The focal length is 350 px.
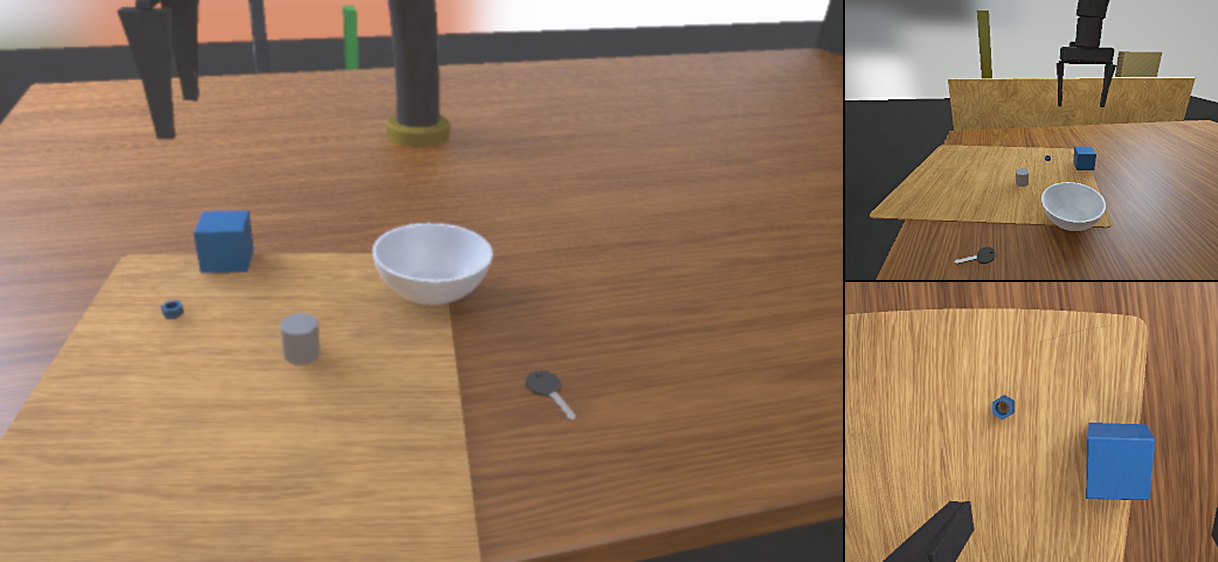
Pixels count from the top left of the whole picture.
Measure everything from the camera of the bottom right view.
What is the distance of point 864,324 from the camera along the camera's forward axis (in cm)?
28.5

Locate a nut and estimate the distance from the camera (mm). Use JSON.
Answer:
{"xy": [999, 412], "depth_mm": 274}

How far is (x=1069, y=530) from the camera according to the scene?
29.1 centimetres

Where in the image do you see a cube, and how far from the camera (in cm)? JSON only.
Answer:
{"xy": [1119, 461], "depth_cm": 22.4}

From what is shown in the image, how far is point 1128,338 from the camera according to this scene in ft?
0.813

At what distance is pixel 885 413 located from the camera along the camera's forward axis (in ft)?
0.982

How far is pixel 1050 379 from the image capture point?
0.870ft
